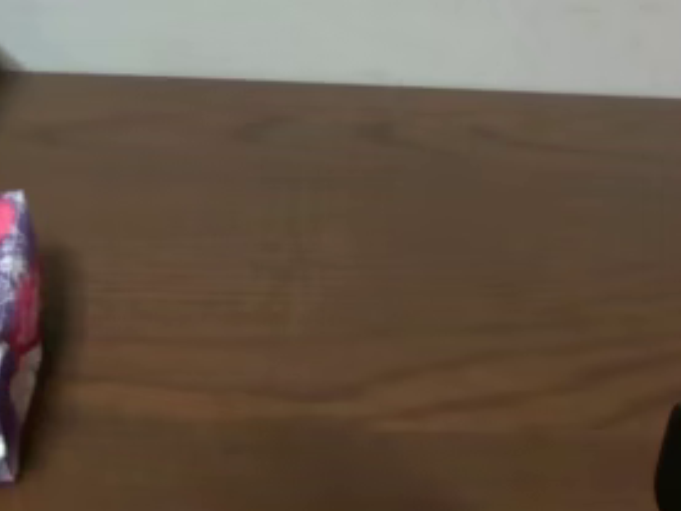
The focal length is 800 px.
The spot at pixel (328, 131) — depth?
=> 54.4 centimeters
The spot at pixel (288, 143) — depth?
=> 52.1 centimeters
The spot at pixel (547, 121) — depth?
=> 58.7 centimeters
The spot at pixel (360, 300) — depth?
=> 39.3 centimeters
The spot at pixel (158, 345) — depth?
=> 35.2 centimeters
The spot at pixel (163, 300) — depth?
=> 37.6 centimeters
